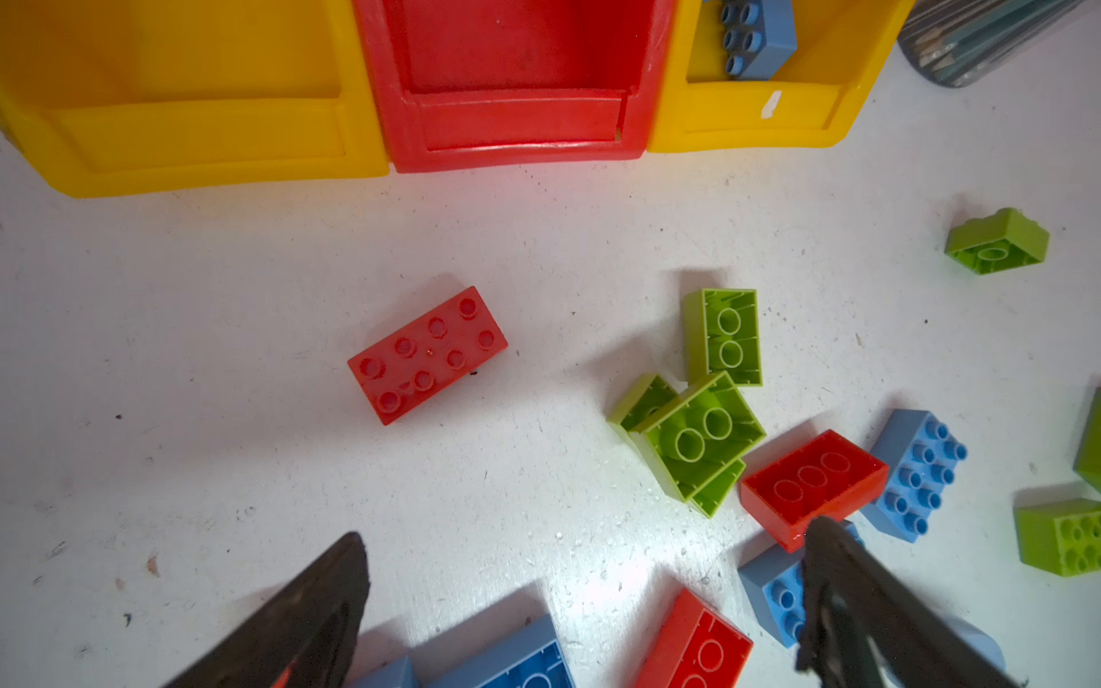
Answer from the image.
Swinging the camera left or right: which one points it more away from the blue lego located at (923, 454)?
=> left
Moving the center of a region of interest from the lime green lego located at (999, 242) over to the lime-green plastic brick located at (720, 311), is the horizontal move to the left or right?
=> left
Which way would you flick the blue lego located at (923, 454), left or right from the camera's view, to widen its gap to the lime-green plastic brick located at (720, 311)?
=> right
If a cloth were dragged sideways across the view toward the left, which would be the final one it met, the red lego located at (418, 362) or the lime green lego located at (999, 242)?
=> the red lego
